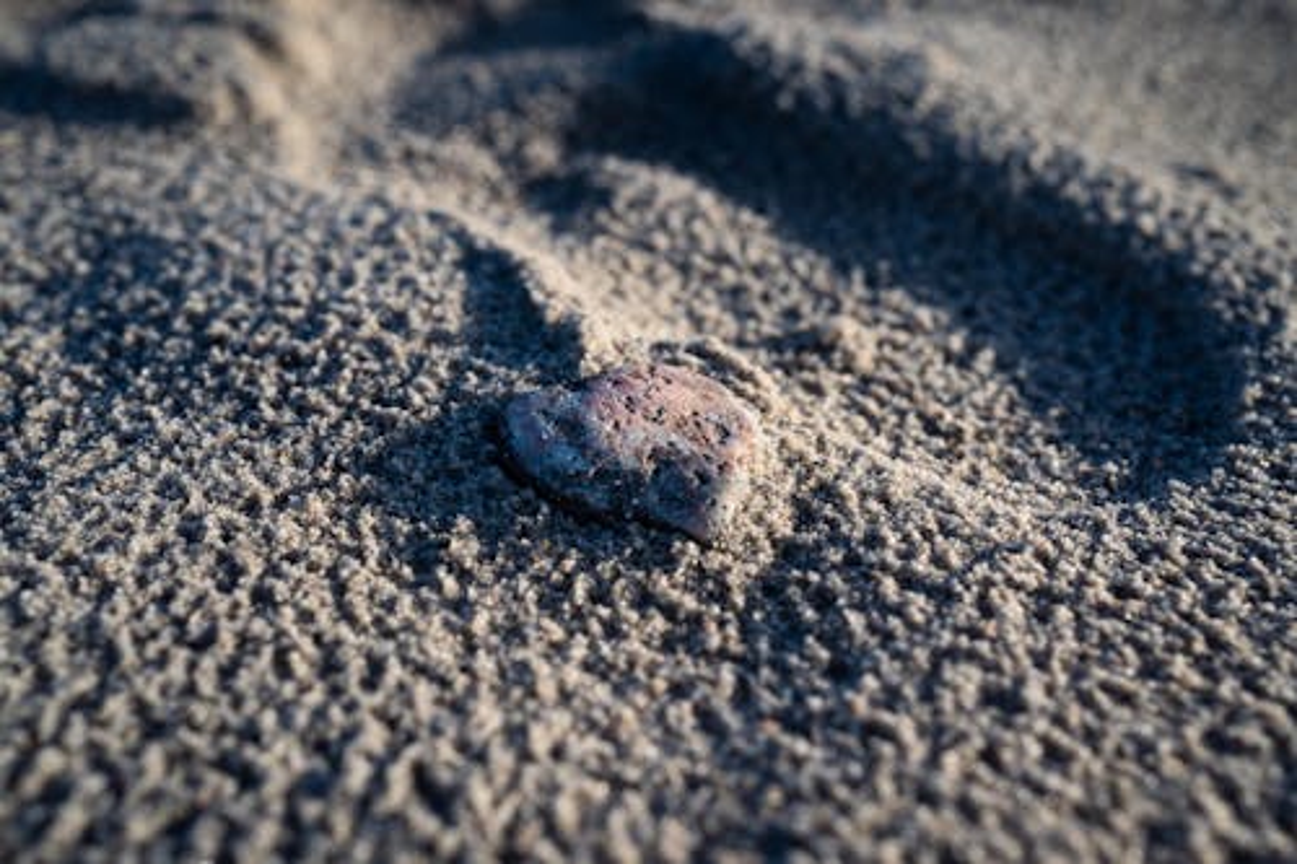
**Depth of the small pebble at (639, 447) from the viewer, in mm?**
172 mm from the camera.

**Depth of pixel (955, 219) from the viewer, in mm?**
225 mm from the camera.

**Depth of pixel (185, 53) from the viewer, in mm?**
246 mm from the camera.

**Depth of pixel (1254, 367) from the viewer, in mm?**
197 mm from the camera.

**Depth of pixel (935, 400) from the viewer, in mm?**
196 mm from the camera.

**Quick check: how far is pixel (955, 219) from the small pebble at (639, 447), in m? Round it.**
0.08 m or so.

